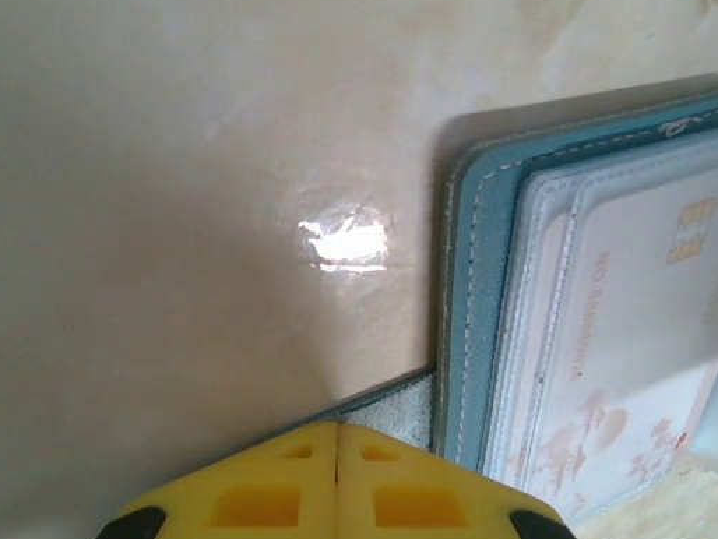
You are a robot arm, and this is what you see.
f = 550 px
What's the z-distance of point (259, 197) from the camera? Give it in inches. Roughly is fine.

roughly 3 in

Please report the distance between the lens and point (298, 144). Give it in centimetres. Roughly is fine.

roughly 7 cm

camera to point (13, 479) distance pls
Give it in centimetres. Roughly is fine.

roughly 7 cm

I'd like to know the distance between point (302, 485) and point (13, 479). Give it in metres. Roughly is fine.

roughly 0.04 m

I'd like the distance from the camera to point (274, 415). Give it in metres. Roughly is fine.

roughly 0.09 m

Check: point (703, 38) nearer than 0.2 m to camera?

yes

